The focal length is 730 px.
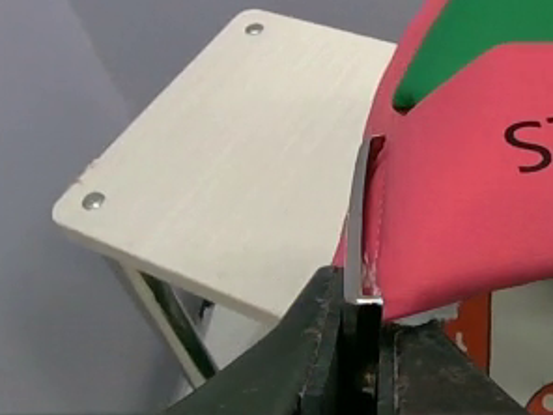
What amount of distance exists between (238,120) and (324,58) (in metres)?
0.07

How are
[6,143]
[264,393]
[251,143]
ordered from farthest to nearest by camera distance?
1. [6,143]
2. [251,143]
3. [264,393]

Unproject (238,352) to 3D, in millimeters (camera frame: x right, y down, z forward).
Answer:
(-33, 135, 698)

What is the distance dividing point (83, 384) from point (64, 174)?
17.7 cm

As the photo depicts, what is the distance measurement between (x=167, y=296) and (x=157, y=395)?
0.826 feet

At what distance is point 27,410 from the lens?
0.58m

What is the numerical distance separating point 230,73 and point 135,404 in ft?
1.27

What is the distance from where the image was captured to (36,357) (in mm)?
588

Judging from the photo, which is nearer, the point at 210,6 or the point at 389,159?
the point at 389,159

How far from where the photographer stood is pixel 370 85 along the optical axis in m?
0.43

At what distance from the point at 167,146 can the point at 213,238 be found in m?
0.08

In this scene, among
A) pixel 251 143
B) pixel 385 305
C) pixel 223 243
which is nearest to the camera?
pixel 385 305

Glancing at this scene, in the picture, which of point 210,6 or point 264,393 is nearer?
point 264,393

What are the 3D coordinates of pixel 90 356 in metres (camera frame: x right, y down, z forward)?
(-0.156, 0.127, 0.660)

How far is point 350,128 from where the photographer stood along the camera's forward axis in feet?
1.34

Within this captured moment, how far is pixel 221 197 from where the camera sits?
1.297ft

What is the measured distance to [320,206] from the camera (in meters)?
0.38

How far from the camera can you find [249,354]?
99 millimetres

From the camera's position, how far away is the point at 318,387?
0.282ft

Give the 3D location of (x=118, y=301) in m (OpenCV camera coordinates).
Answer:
(-0.141, 0.086, 0.702)

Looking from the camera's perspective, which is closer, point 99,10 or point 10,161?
point 10,161

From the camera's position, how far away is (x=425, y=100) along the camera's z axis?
0.13 m

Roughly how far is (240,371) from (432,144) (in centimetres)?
4.8
